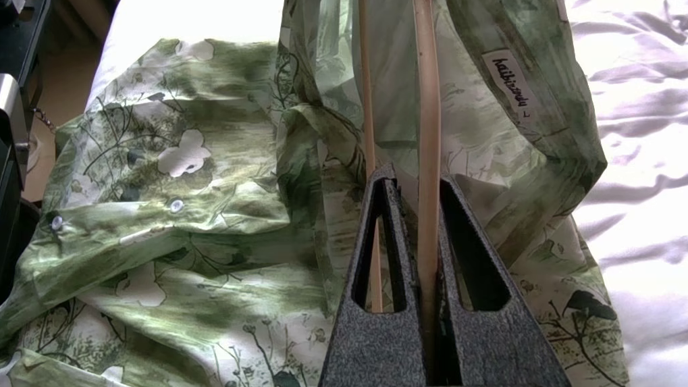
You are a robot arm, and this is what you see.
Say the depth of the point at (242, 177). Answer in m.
0.408
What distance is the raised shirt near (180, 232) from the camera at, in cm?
35.9
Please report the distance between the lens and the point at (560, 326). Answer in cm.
28.6
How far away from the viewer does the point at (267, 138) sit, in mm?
427
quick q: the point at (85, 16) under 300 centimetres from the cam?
Yep.
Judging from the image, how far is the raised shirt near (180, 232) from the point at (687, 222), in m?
0.411
